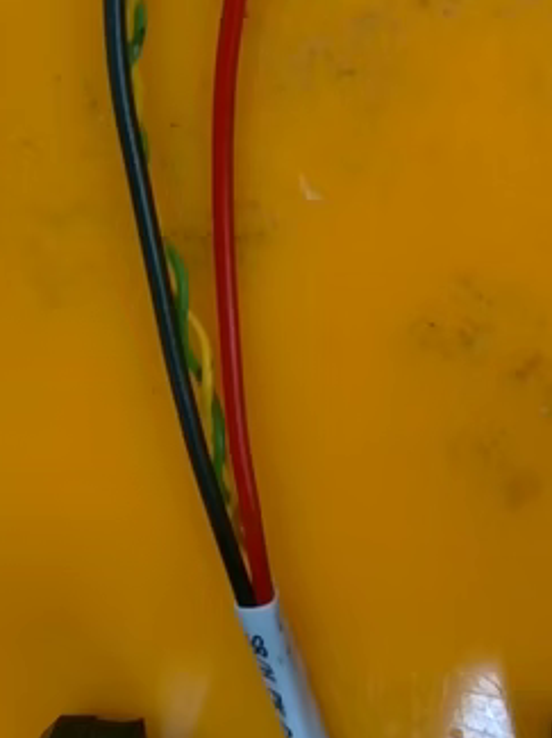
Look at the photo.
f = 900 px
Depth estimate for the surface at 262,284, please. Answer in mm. I'd estimate 85 millimeters.
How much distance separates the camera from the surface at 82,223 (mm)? It's about 85 millimeters away.
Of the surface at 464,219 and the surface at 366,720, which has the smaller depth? That's the surface at 464,219.
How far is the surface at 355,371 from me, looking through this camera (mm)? Close to 88 millimeters.
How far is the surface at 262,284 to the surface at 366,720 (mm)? I get 52 millimeters.
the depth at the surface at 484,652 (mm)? It's 98 millimeters away.
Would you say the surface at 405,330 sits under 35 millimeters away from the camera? No
